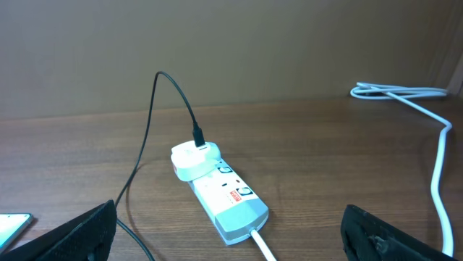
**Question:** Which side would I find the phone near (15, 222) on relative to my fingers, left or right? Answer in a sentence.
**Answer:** To grasp the phone near (15, 222), the jaws have to slide left.

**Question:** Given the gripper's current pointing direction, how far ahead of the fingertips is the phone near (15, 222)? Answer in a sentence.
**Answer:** The remaining forward travel before the fingers are even with the phone near (15, 222) is 0.161m.

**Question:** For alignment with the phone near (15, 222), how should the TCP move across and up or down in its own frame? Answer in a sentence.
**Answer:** To center the phone near (15, 222) on the tool axis, the gripper moves 0.290m to the left and 0.173m down.

